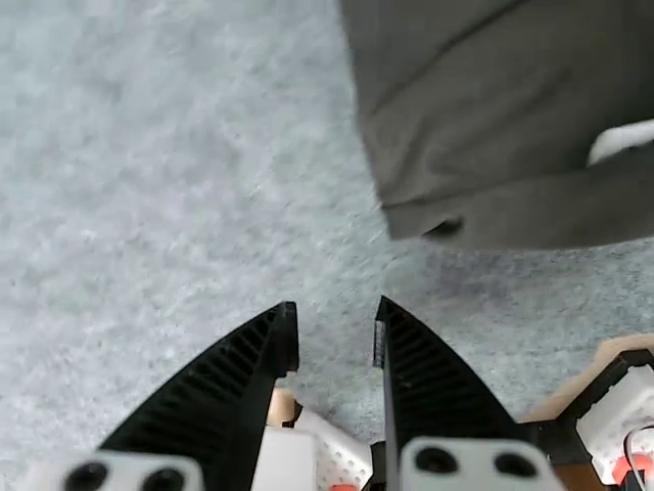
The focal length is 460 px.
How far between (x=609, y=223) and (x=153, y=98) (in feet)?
0.634

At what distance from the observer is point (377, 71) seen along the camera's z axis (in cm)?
17.1

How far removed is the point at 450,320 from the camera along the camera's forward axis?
23.4 centimetres

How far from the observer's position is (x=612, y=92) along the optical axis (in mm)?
173

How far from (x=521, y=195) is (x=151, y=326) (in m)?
0.186

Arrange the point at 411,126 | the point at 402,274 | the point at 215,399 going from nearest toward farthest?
the point at 215,399 → the point at 411,126 → the point at 402,274

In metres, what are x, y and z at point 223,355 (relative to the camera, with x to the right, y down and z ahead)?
(-0.021, 0.026, 0.107)

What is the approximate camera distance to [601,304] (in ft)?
0.741

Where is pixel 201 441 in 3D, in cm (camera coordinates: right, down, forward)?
(-2.0, 3.5, 8.2)

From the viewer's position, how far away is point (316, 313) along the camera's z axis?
0.764ft

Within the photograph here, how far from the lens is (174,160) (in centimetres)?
19.0

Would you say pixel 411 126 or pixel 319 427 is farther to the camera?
pixel 319 427

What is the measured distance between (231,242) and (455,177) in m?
0.102

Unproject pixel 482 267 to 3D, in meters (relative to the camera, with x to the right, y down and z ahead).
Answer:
(0.078, 0.013, 0.216)

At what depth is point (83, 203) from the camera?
20.1 cm

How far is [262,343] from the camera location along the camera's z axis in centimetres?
11.4

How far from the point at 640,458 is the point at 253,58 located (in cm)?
29.3

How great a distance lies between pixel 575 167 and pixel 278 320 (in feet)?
0.464

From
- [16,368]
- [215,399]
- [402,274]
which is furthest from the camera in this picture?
[16,368]

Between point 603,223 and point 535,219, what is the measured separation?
0.029 meters

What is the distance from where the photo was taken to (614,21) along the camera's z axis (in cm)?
16.0

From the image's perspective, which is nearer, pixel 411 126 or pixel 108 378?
pixel 411 126

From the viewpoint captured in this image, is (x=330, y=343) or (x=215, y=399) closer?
(x=215, y=399)
